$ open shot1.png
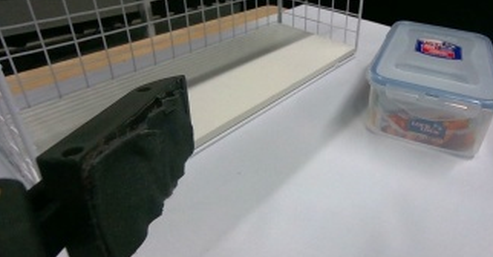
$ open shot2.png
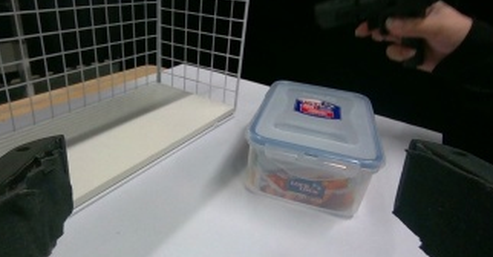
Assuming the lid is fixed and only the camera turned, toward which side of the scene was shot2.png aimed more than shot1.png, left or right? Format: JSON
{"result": "right"}

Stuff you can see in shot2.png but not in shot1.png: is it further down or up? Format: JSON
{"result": "up"}

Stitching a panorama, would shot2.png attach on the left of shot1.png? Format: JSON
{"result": "no"}

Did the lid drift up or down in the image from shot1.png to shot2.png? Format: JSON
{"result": "down"}

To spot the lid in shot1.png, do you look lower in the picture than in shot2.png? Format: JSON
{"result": "no"}

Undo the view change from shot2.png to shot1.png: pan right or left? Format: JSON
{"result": "right"}

